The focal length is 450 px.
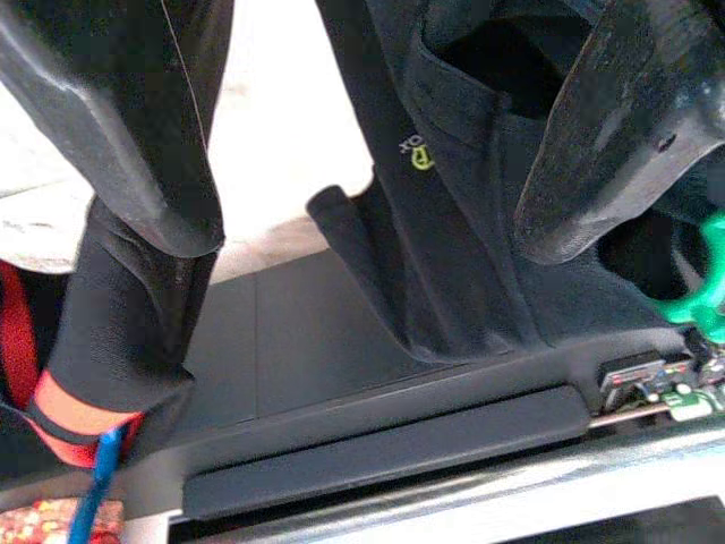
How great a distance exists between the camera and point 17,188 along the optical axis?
3.068 feet

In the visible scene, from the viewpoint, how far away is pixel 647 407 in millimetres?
844

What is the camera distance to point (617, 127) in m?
0.065

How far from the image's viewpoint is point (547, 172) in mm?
88

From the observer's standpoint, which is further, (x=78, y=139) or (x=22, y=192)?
(x=22, y=192)

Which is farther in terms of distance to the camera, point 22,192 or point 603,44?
point 22,192

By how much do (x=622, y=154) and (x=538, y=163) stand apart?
0.028m

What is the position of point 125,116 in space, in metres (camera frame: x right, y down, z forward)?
(-0.030, -0.021, 0.059)

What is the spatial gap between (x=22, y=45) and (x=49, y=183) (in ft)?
3.562

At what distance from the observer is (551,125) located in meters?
0.086

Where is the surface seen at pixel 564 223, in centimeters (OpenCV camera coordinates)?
(3.8, -1.0, 8.4)

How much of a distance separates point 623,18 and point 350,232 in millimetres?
306

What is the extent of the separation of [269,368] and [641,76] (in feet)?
2.714

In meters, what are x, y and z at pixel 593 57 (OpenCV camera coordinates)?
(0.037, -0.035, 0.071)

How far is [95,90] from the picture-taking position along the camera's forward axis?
0.055 meters

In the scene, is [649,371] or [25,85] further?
[649,371]

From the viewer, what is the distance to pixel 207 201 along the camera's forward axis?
92 millimetres

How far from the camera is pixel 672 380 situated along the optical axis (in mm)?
796

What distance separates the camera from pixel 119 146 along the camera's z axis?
6.0 centimetres
